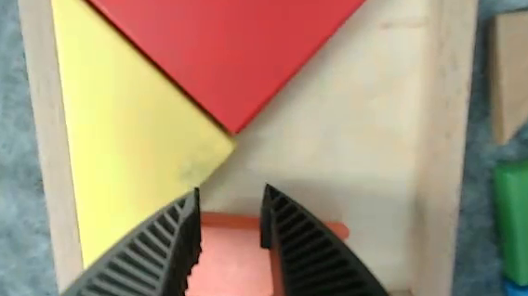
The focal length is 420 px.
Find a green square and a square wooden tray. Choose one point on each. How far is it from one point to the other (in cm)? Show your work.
Green square: at (518, 181), depth ≈ 11.6 cm
Square wooden tray: at (367, 125), depth ≈ 12.3 cm
Difference in the image plane ≈ 4.3 cm
Depth difference = 12.3 − 11.6 = 0.7 cm
Straight-line distance = √(difference in the image plane² + depth difference²) = √(4.3² + 0.7²) = 4.4 cm
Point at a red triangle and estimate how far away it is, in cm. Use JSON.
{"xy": [231, 19], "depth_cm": 11.2}
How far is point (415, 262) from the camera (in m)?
0.130
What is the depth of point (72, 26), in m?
0.116
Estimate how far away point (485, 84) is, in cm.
12.1
